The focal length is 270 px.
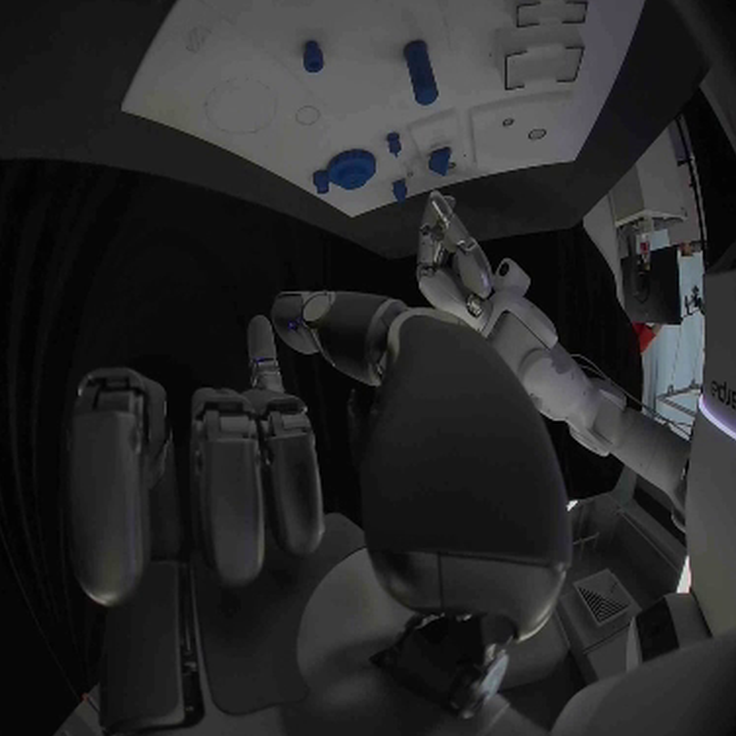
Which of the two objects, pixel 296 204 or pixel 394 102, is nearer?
pixel 394 102

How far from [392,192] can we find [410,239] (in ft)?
0.948

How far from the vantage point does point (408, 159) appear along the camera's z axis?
0.977 ft

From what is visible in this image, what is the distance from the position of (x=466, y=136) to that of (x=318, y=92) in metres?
0.183

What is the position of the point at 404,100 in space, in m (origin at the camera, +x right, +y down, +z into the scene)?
(0.042, -0.199, 0.198)

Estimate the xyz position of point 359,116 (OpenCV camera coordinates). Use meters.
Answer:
(-0.001, -0.196, 0.212)

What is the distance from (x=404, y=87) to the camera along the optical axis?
0.168 m

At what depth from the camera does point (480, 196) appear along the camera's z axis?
1.405 feet

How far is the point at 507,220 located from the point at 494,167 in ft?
0.942

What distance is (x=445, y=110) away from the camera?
0.697ft

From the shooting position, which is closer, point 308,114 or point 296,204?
point 308,114

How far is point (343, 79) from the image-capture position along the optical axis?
0.151 meters

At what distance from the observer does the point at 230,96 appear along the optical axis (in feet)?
0.481

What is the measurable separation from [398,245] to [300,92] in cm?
56.3

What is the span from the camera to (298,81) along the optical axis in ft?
0.505

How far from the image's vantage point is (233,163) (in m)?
0.232

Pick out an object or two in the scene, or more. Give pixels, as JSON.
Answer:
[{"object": "board", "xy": [390, 32]}]

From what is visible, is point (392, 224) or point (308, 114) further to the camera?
point (392, 224)
